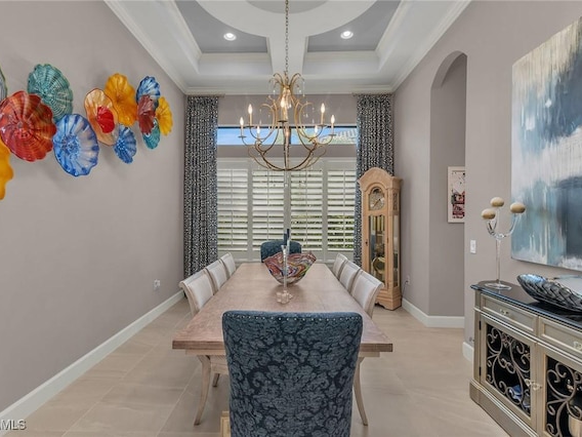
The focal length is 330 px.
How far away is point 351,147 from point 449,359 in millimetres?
3494

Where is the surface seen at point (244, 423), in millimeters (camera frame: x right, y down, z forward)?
(-199, 867, 1383)

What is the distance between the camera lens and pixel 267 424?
4.41 ft

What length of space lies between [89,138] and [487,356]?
3.40 metres

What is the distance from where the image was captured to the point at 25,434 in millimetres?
1961

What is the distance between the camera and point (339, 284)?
2667mm

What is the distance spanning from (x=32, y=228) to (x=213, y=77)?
3.50 m

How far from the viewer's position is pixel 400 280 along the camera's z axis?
4832 mm

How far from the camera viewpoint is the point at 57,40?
242 cm

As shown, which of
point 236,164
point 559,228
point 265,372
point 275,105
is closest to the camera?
point 265,372

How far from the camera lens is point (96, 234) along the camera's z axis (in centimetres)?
292

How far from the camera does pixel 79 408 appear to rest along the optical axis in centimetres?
223

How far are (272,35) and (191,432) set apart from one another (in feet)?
12.8

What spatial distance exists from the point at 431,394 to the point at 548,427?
88 centimetres

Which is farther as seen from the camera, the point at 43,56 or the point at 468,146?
the point at 468,146

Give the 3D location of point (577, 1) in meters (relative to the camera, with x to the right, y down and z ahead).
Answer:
(1.65, -1.25, 1.93)

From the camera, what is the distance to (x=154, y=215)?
416 cm

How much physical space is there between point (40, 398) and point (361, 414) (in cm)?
220

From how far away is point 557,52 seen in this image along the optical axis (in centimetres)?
201

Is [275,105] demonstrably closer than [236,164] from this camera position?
Yes

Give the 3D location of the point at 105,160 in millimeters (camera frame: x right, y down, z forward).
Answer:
(-1748, -544, 3030)

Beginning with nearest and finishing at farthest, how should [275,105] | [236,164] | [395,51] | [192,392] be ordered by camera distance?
[192,392], [275,105], [395,51], [236,164]

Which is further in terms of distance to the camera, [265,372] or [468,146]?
[468,146]
